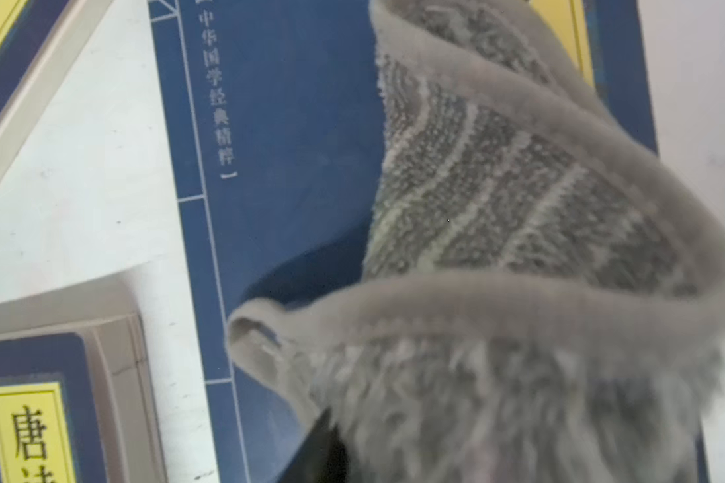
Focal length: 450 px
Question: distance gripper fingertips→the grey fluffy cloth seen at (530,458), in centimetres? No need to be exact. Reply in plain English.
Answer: Distance from the fingertips to the grey fluffy cloth seen at (530,458): 4 cm.

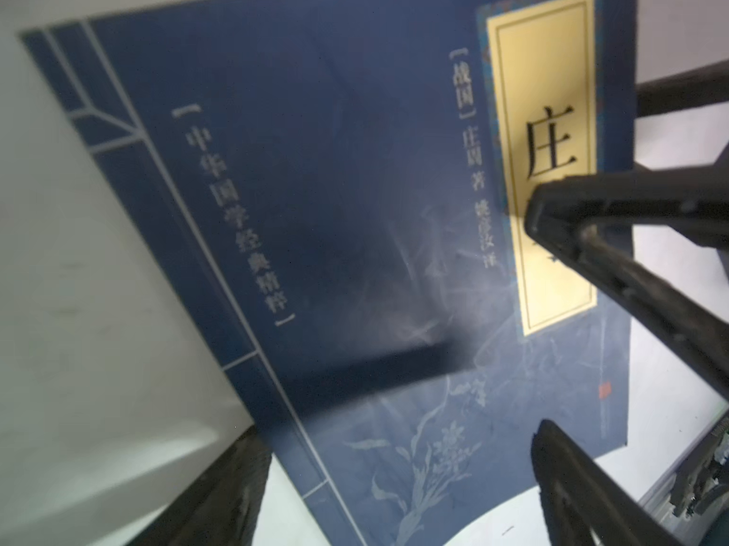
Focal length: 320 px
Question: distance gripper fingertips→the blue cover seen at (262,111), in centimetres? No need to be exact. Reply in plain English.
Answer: Distance from the fingertips to the blue cover seen at (262,111): 9 cm.

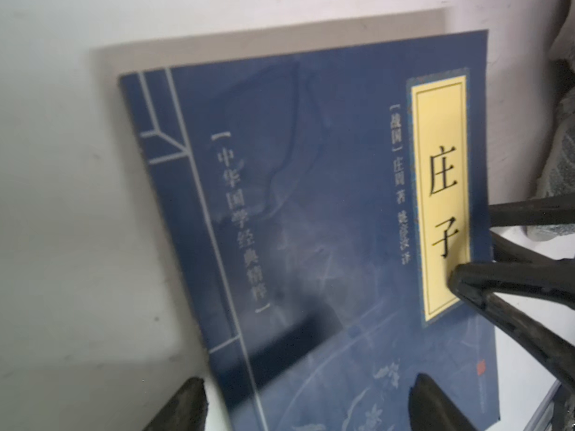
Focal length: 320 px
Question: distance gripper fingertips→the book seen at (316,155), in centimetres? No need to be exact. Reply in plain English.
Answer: Distance from the fingertips to the book seen at (316,155): 7 cm.

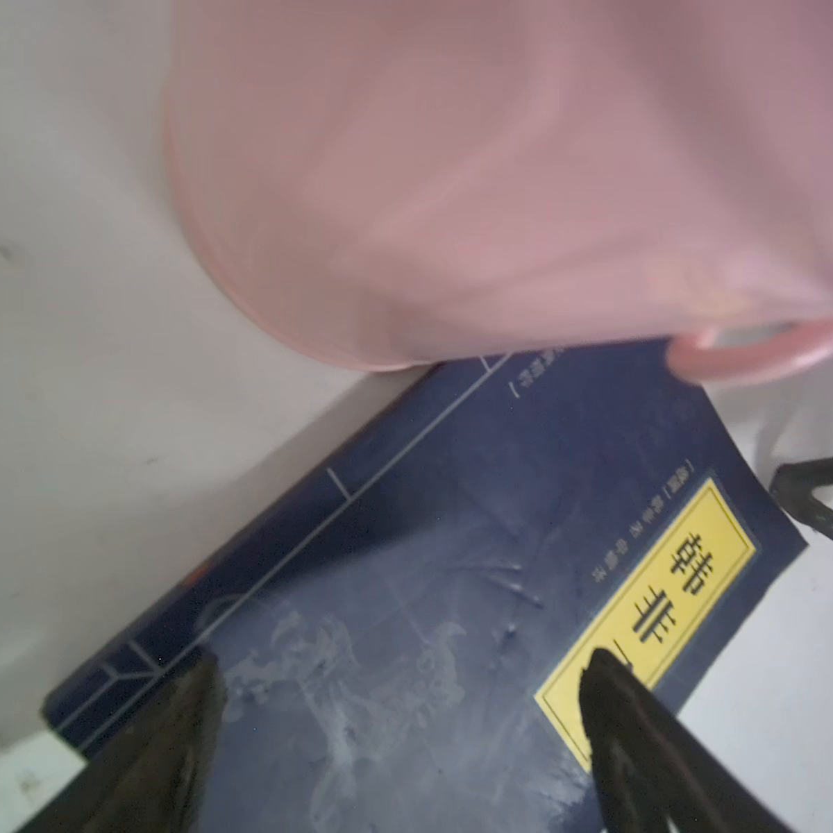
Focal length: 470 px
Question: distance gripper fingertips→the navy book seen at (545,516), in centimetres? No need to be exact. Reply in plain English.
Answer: Distance from the fingertips to the navy book seen at (545,516): 6 cm.

